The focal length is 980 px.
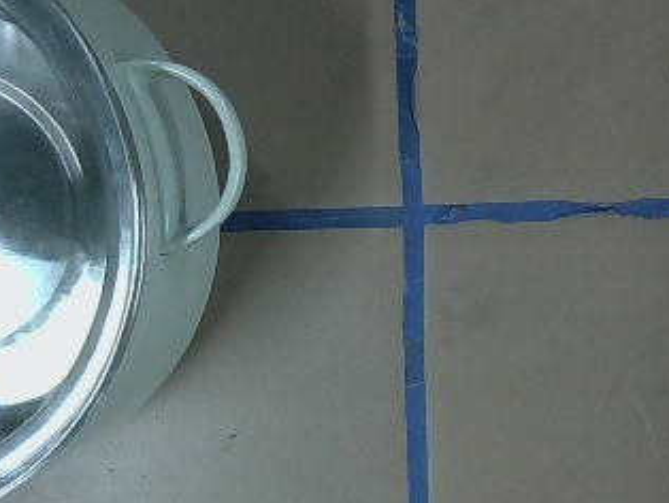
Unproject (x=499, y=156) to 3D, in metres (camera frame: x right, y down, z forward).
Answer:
(0.079, -0.045, 0.470)

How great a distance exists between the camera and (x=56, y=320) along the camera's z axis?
1.428ft

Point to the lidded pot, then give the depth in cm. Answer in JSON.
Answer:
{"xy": [171, 320], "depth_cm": 41.7}

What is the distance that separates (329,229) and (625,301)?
0.483 feet

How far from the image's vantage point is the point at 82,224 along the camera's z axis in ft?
1.467

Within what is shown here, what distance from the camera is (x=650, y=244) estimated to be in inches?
18.32

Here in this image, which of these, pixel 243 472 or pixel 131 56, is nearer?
pixel 131 56

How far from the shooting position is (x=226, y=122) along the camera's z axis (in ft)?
1.213

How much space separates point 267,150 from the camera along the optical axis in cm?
48.2

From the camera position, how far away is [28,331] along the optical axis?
1.427 feet

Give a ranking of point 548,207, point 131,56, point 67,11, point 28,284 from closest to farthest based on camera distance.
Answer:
point 67,11 < point 131,56 < point 28,284 < point 548,207

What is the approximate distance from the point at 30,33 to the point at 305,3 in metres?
0.147

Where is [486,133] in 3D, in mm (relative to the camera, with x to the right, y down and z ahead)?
(73, -56, 469)

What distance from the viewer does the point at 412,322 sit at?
0.481m

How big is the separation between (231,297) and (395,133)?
0.375 ft

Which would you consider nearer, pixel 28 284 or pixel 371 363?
pixel 28 284

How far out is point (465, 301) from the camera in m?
0.478

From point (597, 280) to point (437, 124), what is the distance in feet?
0.352
